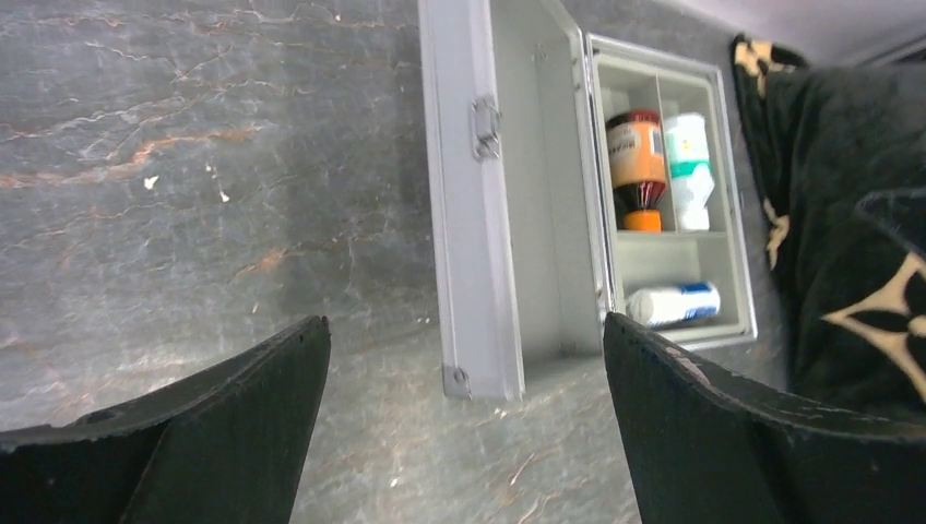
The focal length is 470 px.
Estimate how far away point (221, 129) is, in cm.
35.5
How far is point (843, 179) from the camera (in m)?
0.55
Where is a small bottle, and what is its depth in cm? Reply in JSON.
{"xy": [661, 306], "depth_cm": 37.6}
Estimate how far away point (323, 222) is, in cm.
37.9
